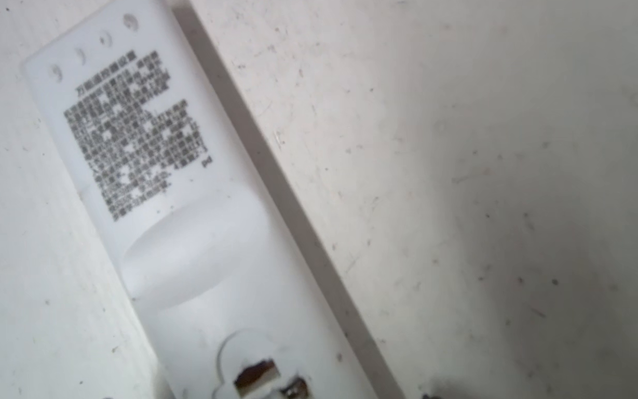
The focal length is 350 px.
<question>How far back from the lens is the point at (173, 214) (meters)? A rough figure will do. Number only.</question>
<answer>0.09</answer>
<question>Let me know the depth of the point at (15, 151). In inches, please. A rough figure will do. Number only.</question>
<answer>4</answer>
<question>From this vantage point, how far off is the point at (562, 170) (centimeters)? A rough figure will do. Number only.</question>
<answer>12</answer>
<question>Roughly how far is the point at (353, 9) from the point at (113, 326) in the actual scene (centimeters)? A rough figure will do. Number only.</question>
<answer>12</answer>
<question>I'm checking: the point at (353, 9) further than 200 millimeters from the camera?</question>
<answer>No</answer>
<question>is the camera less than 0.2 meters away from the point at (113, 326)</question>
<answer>Yes</answer>
